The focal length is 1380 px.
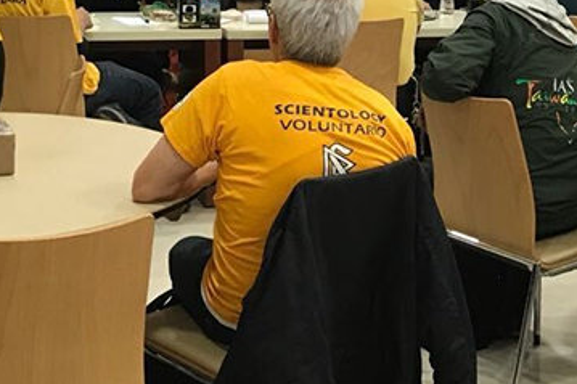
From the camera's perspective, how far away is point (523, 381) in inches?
155

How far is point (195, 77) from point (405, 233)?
11.0 ft

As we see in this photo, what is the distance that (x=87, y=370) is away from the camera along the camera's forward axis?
2.41 metres

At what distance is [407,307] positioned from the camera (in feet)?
8.26

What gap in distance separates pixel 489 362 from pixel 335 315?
5.48 ft

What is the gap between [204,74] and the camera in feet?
18.2

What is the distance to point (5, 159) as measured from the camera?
9.66 feet

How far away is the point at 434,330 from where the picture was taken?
253 cm

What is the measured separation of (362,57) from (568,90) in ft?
4.62

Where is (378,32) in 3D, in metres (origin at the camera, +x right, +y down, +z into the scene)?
(0.32, -0.57, 4.94)

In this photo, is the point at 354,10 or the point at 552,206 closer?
the point at 354,10

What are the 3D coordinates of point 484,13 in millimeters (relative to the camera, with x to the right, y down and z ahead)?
(520, -473, 3643)

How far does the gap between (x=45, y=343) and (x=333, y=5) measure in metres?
0.88

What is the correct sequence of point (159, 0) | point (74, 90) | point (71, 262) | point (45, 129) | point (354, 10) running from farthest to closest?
1. point (159, 0)
2. point (74, 90)
3. point (45, 129)
4. point (354, 10)
5. point (71, 262)

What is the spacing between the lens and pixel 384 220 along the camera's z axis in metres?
2.49

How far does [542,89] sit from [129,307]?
5.31ft

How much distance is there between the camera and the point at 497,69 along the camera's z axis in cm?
364

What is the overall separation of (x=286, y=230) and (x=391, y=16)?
9.51ft

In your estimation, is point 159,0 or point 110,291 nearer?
point 110,291

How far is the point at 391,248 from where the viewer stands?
252cm

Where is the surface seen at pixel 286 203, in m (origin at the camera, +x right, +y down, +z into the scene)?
(0.00, 0.02, 2.35)

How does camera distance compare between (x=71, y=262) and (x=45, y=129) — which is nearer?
(x=71, y=262)

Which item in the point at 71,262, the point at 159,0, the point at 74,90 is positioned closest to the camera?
the point at 71,262
